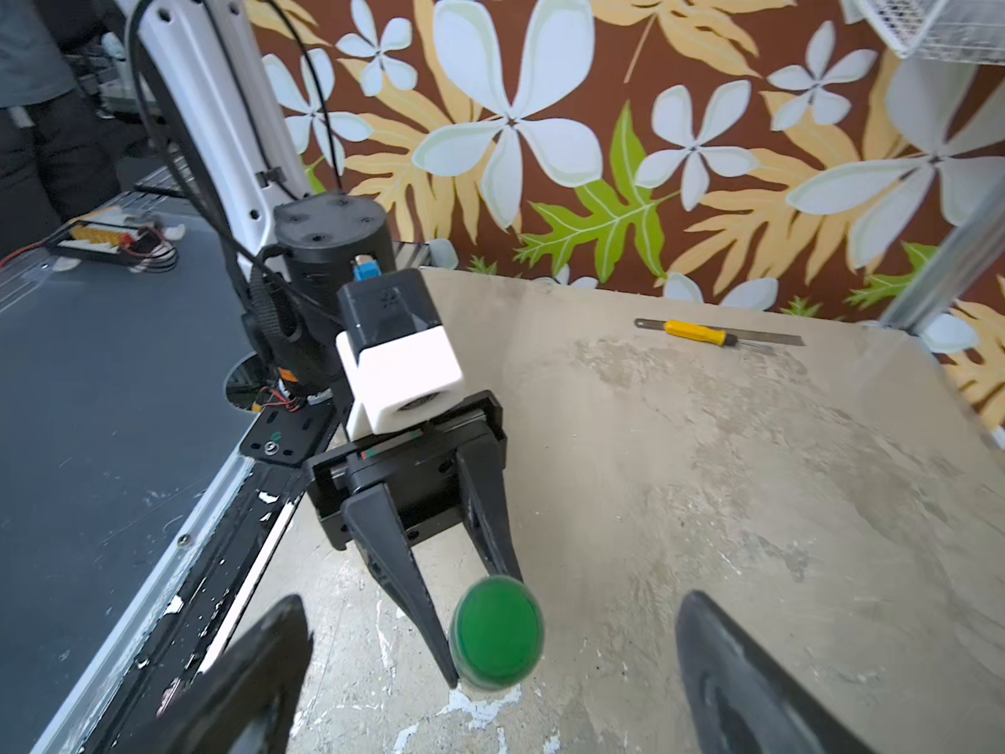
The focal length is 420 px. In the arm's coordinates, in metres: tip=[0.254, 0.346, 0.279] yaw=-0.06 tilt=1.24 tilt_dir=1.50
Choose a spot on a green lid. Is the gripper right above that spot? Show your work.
Green lid: at (499, 616)
Going straight down, the gripper lands at: (481, 684)
Gap right in the image ≈ 0.006 m
Gap up in the image ≈ 0.018 m
Image right, in the arm's axes = (cos(yaw), sin(yaw)) = (cos(-0.06), sin(-0.06)) = (0.998, -0.060)
Image up, in the arm's axes = (-sin(yaw), cos(yaw)) = (0.060, 0.998)
Move = gap right × image right + gap up × image up = 0.006 × (0.998, -0.060) + 0.018 × (0.060, 0.998) = (0.007, 0.018) m
Goal = tip + move = (0.254, 0.346) + (0.007, 0.018) = (0.261, 0.364) m
Length of the move = √(0.007² + 0.018²) = 0.019 m
Lined up (within 0.02 m)? 0.019 < 0.02, so yes
